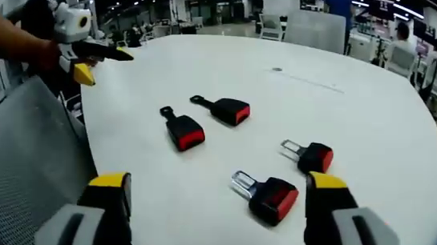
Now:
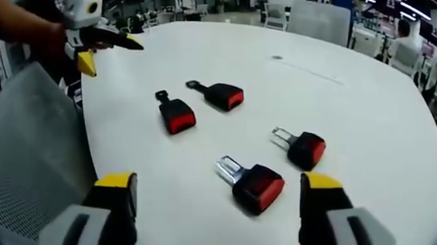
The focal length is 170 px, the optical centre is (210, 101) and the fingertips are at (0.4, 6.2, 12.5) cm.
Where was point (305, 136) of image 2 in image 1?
[313, 146]
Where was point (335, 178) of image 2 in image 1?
[341, 178]
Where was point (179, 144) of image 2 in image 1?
[189, 161]
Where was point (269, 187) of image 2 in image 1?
[285, 198]
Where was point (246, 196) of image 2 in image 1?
[264, 208]
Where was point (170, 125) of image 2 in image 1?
[179, 142]
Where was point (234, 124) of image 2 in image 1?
[242, 139]
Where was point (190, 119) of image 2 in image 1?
[199, 136]
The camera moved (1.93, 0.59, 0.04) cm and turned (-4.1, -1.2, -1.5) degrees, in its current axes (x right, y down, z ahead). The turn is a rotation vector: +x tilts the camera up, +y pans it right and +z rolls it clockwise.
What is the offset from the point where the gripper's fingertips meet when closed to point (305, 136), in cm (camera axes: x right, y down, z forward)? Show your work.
Same point in image 1: (313, 146)
Lens distortion: too large to triangulate
Depth ≈ 20.6 cm
Right of the camera ≈ 13.3 cm
Down from the camera ≈ 4.9 cm
From the fingertips = (right, down, depth) - fingertips = (13.3, 4.9, 20.6) - (0.4, 6.2, 12.5) = (12.9, -1.3, 8.1) cm
Between the fingers? no
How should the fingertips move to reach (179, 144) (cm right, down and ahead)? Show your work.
Same point in image 1: (189, 161)
Lens distortion: small
Without the rotation = (189, 161) rotated by (4.1, 1.2, 1.5) degrees = (192, 147)
Parallax in x = 192 - 179 = 13 px
Pixels from centre = 192 - 210 = -18 px
Depth = (focal length × move right - pixels from centre × move ahead) / parallax = (170 × 1.93 - (-18) × 0.04) / 13 = (328.1 - (-0.72)) / 13 = 328.82 / 13 = 25.3 cm
Right of the camera ≈ -4.8 cm
Down from the camera ≈ 6.7 cm
From the fingertips = (right, down, depth) - fingertips = (-4.8, 6.7, 25.3) - (0.4, 6.2, 12.5) = (-5.2, 0.5, 12.8) cm
Between the fingers? no
